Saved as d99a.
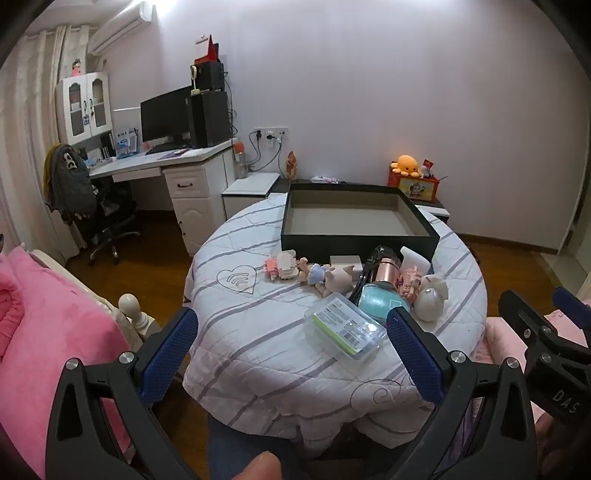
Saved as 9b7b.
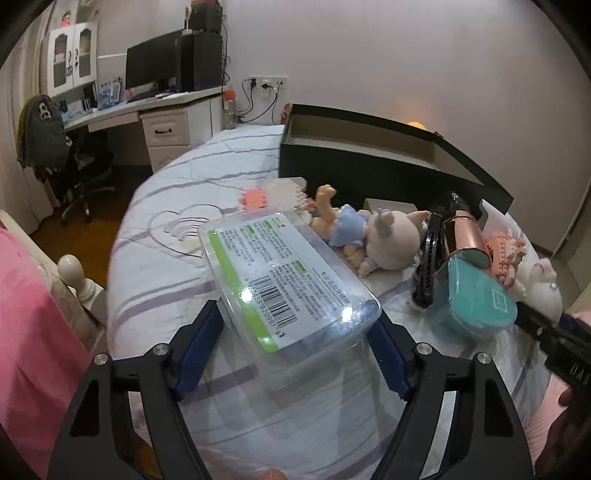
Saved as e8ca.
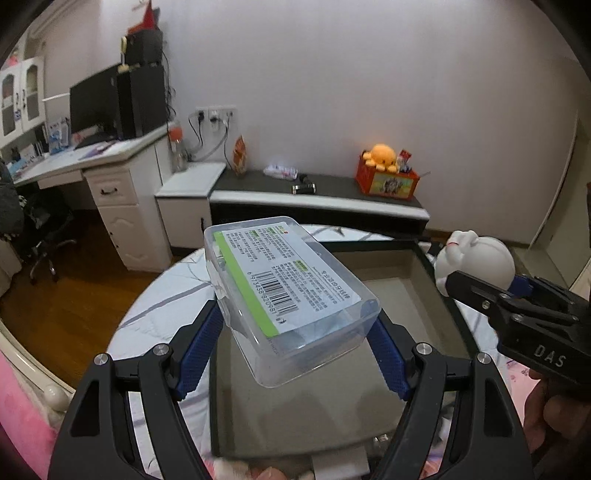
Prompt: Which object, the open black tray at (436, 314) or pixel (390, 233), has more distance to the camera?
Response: pixel (390, 233)

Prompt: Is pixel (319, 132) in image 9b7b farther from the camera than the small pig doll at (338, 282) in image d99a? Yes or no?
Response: yes

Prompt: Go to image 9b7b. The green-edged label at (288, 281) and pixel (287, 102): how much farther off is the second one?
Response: 114.5 cm

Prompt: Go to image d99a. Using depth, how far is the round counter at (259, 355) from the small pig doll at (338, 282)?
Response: 14.3 cm

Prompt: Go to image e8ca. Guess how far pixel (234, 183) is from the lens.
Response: 115.2 cm

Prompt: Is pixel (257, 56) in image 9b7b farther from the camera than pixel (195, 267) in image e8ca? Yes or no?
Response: yes

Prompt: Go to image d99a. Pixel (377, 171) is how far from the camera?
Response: 149.8 cm

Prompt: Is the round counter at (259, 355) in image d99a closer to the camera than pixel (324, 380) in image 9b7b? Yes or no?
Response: no

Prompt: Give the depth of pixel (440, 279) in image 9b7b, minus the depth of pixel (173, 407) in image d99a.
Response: -56.6 cm

